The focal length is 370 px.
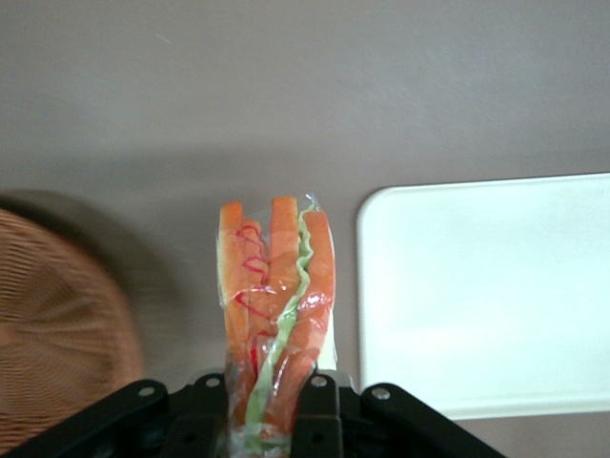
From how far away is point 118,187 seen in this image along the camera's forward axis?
34.1cm

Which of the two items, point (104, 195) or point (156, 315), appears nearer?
point (104, 195)

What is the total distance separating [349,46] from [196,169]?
6.72 inches

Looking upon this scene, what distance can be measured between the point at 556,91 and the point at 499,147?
0.210 ft

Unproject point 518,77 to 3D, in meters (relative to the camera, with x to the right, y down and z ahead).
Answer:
(0.182, -0.135, 0.318)

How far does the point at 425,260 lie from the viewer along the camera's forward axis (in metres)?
0.362

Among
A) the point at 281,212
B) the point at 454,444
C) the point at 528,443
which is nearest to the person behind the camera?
the point at 454,444

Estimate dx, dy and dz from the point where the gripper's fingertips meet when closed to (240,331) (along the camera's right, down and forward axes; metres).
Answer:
(-0.012, -0.018, -0.031)

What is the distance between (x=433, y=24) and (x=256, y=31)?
14.7 centimetres

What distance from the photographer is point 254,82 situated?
0.317 m

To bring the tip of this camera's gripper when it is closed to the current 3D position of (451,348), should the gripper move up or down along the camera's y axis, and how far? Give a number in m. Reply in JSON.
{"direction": "down", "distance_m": 0.069}

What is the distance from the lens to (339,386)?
12.3 cm

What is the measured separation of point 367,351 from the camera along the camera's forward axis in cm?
38.9

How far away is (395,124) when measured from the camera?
32.8 cm

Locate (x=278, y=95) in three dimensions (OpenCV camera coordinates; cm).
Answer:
(-2.5, -12.0, 32.0)

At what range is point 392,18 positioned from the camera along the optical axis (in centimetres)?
30.4

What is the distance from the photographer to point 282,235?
6.25 inches

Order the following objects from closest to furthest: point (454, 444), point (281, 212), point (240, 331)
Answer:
point (454, 444), point (240, 331), point (281, 212)

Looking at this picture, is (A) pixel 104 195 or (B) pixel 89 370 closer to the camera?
(A) pixel 104 195

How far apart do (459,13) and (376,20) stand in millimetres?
69

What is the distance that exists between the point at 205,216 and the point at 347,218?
0.442ft

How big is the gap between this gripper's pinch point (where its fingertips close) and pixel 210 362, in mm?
266

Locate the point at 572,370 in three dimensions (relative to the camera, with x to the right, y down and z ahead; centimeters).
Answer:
(29.0, 14.9, 40.2)

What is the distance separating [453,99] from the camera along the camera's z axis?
0.322m

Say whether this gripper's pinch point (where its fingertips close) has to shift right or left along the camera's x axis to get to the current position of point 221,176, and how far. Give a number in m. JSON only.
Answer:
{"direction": "left", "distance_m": 0.067}

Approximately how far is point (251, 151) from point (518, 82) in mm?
241

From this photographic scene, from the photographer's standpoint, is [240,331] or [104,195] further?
[104,195]
